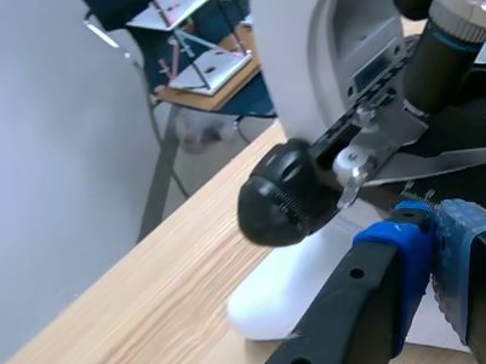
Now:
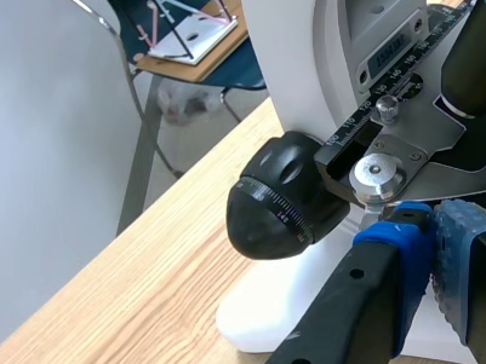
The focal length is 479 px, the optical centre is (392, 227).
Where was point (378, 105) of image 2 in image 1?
[359, 110]
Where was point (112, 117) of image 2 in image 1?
[132, 145]
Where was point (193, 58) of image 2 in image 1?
[210, 89]
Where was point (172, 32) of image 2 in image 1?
[191, 65]
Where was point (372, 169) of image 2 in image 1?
[350, 157]
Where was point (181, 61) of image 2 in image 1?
[198, 91]
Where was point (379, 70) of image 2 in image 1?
[364, 86]
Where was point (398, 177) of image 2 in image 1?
[371, 162]
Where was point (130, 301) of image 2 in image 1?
[149, 299]
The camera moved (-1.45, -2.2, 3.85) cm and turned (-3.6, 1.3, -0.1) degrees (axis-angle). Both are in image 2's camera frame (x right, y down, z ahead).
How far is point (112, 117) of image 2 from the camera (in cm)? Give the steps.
Match in image 1: (132, 145)
Lens distortion: small
With the camera's turn undone = (132, 145) rotated by (3.6, -1.3, 0.1) degrees = (114, 112)
Parallax in y = 112 − 117 = -5 px, too small to triangulate
Depth ≈ 129.4 cm
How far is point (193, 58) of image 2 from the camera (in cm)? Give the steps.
Match in image 1: (210, 89)
Lens distortion: small
With the camera's turn undone = (210, 89) rotated by (3.6, -1.3, 0.1) degrees = (194, 54)
Parallax in y = 54 − 58 = -4 px, too small to triangulate
Depth ≈ 101.3 cm
